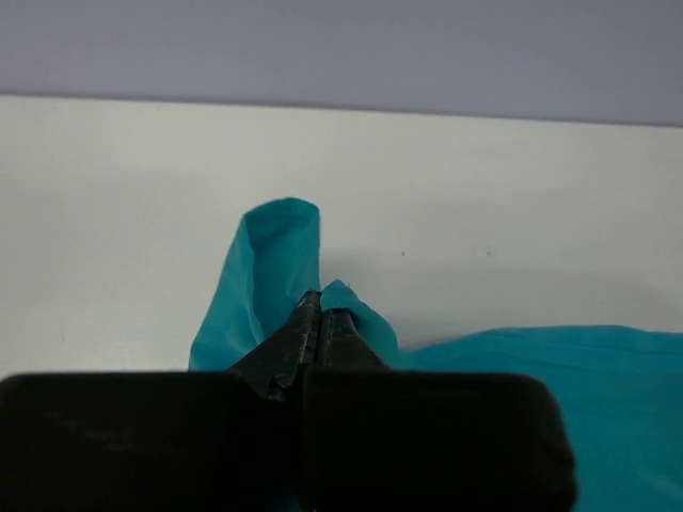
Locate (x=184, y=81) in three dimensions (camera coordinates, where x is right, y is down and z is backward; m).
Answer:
(-0.136, -0.154, -0.358)

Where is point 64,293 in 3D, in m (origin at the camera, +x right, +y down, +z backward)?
(-0.207, 0.025, -0.310)

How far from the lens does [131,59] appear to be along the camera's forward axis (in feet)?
1.09

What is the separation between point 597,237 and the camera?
0.41m

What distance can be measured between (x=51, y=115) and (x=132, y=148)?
0.07m

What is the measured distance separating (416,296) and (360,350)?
26.9 centimetres

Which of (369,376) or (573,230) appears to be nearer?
(369,376)

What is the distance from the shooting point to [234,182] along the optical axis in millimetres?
361

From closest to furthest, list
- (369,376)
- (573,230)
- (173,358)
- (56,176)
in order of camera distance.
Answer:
(369,376) < (173,358) < (56,176) < (573,230)

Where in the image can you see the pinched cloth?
(272, 267)

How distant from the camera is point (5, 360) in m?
0.29

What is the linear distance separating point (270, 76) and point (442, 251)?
0.701 feet

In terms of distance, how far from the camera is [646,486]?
12.11 inches

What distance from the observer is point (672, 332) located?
386mm

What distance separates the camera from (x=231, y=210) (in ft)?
1.16

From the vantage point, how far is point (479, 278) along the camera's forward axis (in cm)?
37.1

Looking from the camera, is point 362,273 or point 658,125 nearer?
point 362,273

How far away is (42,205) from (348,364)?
0.34m
